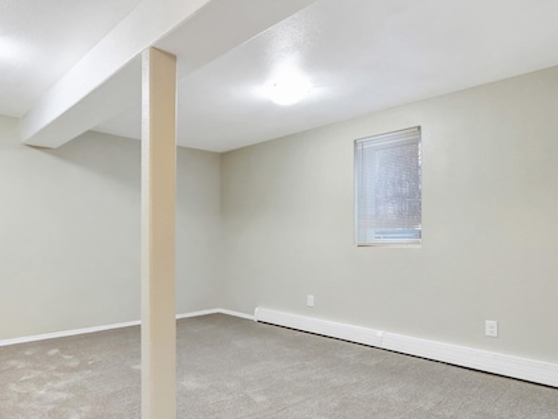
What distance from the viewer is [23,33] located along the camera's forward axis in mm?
2444

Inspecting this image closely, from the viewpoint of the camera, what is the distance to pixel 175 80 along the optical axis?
2.22 meters

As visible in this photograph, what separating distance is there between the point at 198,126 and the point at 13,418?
11.1 ft

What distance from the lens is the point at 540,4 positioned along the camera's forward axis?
2513mm

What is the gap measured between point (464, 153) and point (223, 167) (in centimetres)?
330

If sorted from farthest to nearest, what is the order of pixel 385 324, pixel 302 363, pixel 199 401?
pixel 385 324, pixel 302 363, pixel 199 401

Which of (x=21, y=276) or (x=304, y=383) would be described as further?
(x=21, y=276)

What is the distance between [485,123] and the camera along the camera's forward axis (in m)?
3.69

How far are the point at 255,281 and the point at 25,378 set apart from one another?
310 cm

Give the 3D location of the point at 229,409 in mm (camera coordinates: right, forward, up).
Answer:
(-316, 2477, -1282)

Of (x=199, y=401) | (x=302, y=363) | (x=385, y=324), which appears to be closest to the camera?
(x=199, y=401)

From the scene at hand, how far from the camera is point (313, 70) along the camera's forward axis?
3.23 metres

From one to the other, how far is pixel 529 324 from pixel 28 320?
466 cm

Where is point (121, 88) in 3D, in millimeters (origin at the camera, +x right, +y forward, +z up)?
(-1084, 2689, 829)

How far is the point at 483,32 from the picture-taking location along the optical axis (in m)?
2.79

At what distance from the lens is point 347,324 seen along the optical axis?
14.5ft

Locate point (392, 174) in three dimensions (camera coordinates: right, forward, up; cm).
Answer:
(112, 429, 34)

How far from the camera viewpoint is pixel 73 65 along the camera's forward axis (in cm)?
292

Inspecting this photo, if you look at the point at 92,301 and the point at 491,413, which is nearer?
the point at 491,413

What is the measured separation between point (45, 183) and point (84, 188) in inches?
17.1

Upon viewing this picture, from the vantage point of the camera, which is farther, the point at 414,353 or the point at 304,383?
the point at 414,353

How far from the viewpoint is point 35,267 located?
4041 millimetres

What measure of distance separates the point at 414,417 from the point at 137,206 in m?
3.80
